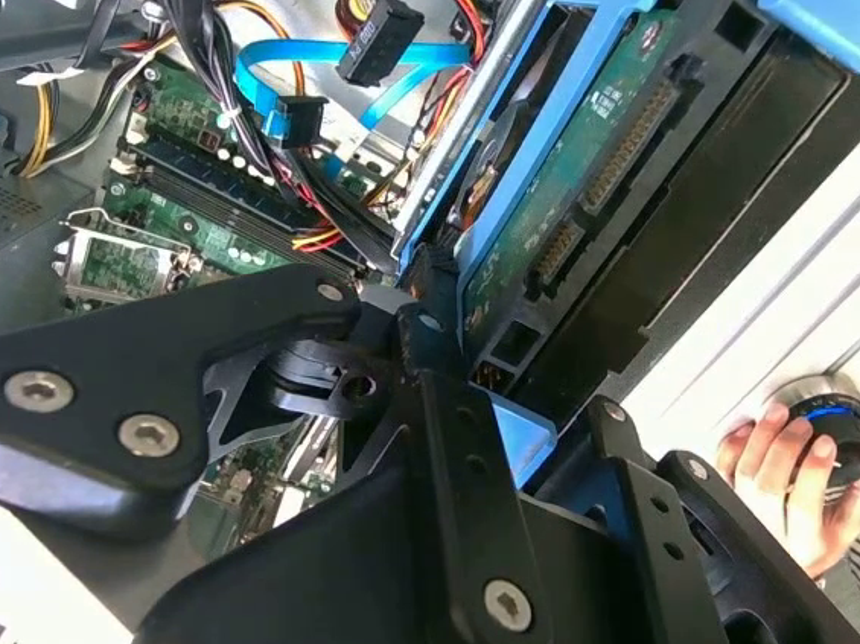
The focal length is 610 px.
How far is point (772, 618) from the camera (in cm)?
9.1
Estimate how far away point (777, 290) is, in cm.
39.5
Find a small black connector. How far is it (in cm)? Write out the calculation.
Pixel: (393, 23)
Endpoints: (358, 32), (400, 57)
Span in pixels = sqrt((400 - 358)^2 + (57 - 32)^2) = 49 px
Actual span ≈ 1.3 cm
Depth = focal length * actual span / span in pixels = 610 * 1.3 / 49 = 16.2 cm
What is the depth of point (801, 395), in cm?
42.2
